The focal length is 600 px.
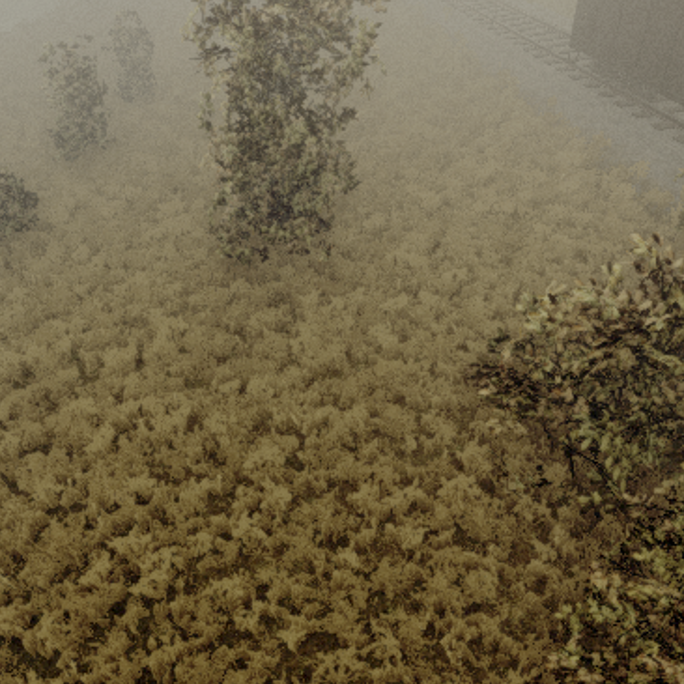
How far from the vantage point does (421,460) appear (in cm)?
1007

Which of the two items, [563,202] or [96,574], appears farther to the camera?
[563,202]

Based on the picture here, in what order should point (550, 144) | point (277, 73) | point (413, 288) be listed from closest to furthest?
point (277, 73) < point (413, 288) < point (550, 144)

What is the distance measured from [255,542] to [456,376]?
4.93 m

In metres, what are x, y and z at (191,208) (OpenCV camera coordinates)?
(-4.49, -3.86, 17.40)

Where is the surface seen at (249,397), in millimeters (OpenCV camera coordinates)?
(-1770, 1055, 10962)

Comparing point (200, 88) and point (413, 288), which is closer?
point (413, 288)

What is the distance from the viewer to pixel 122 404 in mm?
10615

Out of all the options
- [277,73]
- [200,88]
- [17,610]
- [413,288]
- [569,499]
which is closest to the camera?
[17,610]

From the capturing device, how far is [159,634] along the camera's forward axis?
7.69 m

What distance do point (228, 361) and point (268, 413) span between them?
1557mm

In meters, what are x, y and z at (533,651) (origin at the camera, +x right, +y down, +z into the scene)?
(2.16, 3.58, 6.99)

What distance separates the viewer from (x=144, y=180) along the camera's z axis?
19.4 meters

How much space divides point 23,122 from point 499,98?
19.9m

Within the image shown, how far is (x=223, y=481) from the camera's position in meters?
9.74

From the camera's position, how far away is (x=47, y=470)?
9458 mm

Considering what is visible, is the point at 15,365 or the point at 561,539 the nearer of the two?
the point at 561,539

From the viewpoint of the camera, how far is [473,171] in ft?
58.7

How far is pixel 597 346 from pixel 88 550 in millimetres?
7522

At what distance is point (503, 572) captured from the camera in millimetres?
8327

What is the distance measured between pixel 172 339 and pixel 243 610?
702cm

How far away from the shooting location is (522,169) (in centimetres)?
1815

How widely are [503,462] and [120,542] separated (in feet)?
19.0
